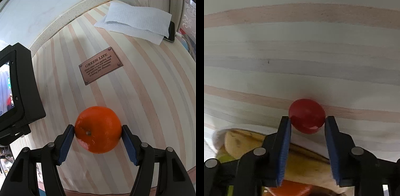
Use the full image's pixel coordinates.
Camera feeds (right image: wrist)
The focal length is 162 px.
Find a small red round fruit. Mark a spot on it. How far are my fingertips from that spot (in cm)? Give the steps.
Where the fingertips would meet: pixel (305, 120), depth ≈ 13.1 cm
Small red round fruit: pixel (307, 115), depth ≈ 12.0 cm
Forward = object depth - fingertip depth = 12.0 - 13.1 = -1.1 cm
Right of the fingertips ≈ 0.1 cm
Down from the fingertips ≈ -0.7 cm
Straight-line distance = √(forward² + right² + down²) = √((-1.1)² + 0.1² + (-0.7)²) = 1.3 cm
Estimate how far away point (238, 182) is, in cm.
5.4
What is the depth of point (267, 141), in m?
0.094
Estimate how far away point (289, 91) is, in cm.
12.6
